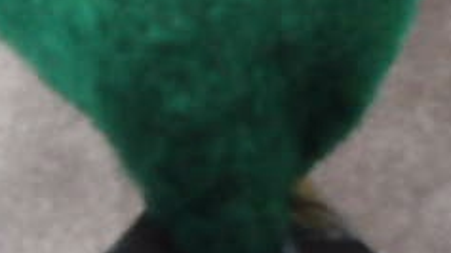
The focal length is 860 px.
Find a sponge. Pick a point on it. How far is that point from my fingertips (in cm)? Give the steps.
Where the fingertips would meet: at (235, 178), depth ≈ 13.4 cm
Sponge: at (223, 23), depth ≈ 10.1 cm
Ahead = object depth − fingertip depth = 10.1 − 13.4 = -3.3 cm
Right of the fingertips ≈ -0.1 cm
Down from the fingertips ≈ -2.5 cm
Straight-line distance = √(ahead² + right² + down²) = √((-3.3)² + (-0.1)² + (-2.5)²) = 4.1 cm
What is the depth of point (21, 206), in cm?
15.5
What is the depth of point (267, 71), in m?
0.102
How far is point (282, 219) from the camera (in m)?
0.102
